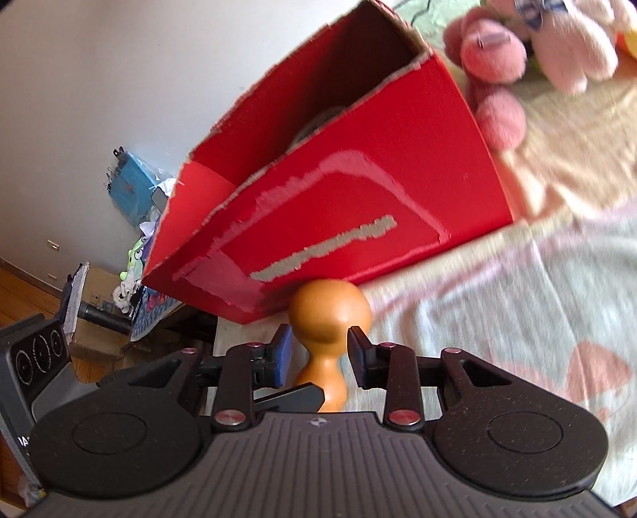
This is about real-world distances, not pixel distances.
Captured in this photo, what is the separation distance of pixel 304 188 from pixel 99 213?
4.227 feet

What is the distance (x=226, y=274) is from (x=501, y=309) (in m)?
0.199

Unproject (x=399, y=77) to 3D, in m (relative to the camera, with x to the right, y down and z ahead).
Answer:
(0.031, -0.071, 0.098)

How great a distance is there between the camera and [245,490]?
3.6cm

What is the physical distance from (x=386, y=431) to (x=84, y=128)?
1.100 metres

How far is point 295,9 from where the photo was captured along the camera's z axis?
1.587ft

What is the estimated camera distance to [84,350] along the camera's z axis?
0.907 metres

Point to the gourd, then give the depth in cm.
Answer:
(329, 314), 19.0 cm

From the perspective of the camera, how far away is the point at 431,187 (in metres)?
0.148

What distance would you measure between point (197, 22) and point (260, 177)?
0.664m

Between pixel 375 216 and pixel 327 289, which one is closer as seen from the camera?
pixel 375 216

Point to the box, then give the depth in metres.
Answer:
(338, 207), 0.163 metres

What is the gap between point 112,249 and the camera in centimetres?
124.4

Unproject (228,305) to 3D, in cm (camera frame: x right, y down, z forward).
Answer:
(-9.2, 4.7, 28.6)

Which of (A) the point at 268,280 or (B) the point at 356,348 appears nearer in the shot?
(B) the point at 356,348

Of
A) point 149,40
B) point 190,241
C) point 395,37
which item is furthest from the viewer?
point 149,40

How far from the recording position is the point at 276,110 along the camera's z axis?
0.304m

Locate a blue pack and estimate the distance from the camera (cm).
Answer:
(131, 187), 83.4 cm

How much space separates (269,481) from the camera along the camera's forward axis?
0.039 metres

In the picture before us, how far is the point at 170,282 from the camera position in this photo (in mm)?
248
